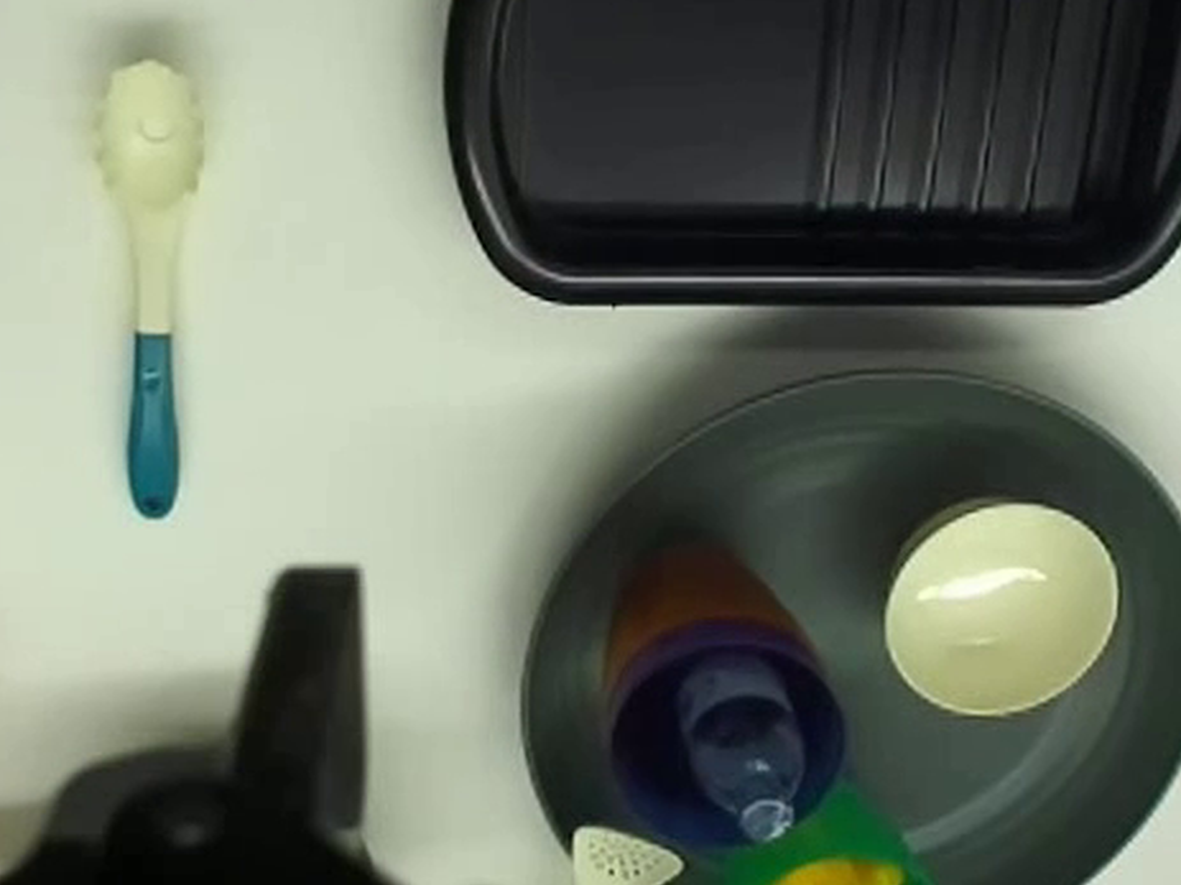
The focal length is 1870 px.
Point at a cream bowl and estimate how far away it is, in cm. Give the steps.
Pixel: (998, 610)
Endpoints: (883, 608), (1126, 608)
Size in the image = 1126 − 883 = 243 px
Physical size ≈ 8.5 cm
Depth = focal length × physical size ÷ size in the image = 1870 × 8.5 ÷ 243 = 65.4 cm
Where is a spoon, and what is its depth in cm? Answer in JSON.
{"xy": [151, 235], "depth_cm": 61.6}
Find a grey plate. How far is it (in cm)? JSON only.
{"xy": [1062, 794], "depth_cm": 71.6}
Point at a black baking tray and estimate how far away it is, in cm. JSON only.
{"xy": [656, 39], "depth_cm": 60.7}
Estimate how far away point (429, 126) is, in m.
0.62
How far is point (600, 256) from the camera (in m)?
0.62
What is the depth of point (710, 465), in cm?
65.6
